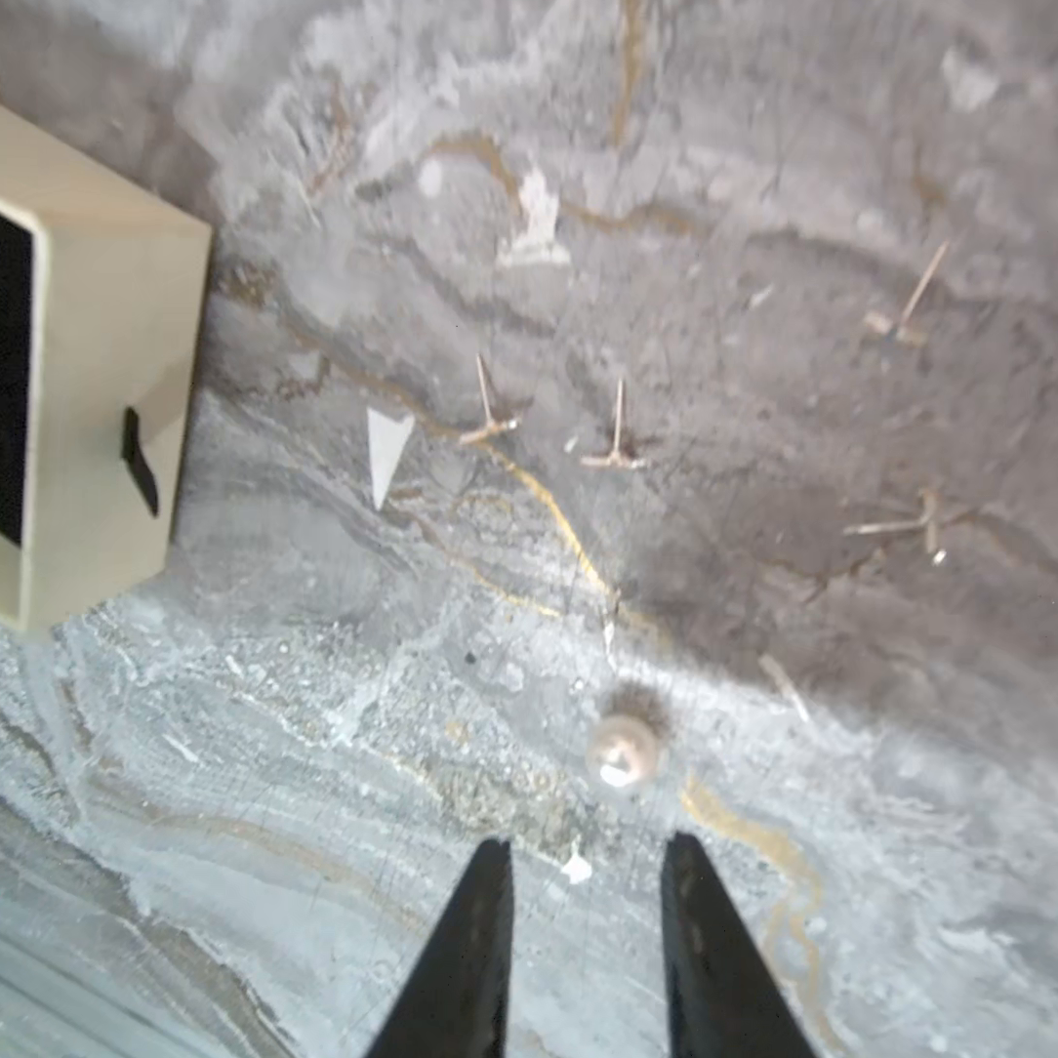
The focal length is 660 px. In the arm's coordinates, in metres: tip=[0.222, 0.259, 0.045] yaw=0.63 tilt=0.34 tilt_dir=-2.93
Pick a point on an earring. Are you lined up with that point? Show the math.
Earring: at (624, 749)
Going straight down, the gripper lands at: (654, 727)
Error right in the image ≈ -0.006 m
Error up in the image ≈ -0.006 m
Image right, in the arm's axes = (cos(yaw), sin(yaw)) = (cos(0.63), sin(0.63)) = (0.808, 0.589)
Image up, in the arm's axes = (-sin(yaw), cos(yaw)) = (-0.589, 0.808)
Move = error right × image right + error up × image up = -0.006 × (0.808, 0.589) + (-0.006) × (-0.589, 0.808) = (-0.001, -0.008) m
Goal = tip + move = (0.222, 0.259) + (-0.001, -0.008) = (0.221, 0.251) m
Distance to move = √((-0.001)² + (-0.008)²) = 0.008 m
Lined up (within 0.02 m)? 0.008 < 0.02, so yes
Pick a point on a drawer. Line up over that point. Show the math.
Drawer: at (111, 383)
Going straight down, the gripper lands at: (654, 727)
Error right in the image ≈ -0.092 m
Error up in the image ≈ 0.061 m
Image right, in the arm's axes = (cos(yaw), sin(yaw)) = (cos(0.63), sin(0.63)) = (0.808, 0.589)
Image up, in the arm's axes = (-sin(yaw), cos(yaw)) = (-0.589, 0.808)
Move = error right × image right + error up × image up = -0.092 × (0.808, 0.589) + 0.061 × (-0.589, 0.808) = (-0.110, -0.005) m
Goal = tip + move = (0.222, 0.259) + (-0.110, -0.005) = (0.112, 0.254) m
Distance to move = √((-0.110)² + (-0.005)²) = 0.110 m
Lined up before the move (within 0.02 m)? 0.110 ≥ 0.02, so no
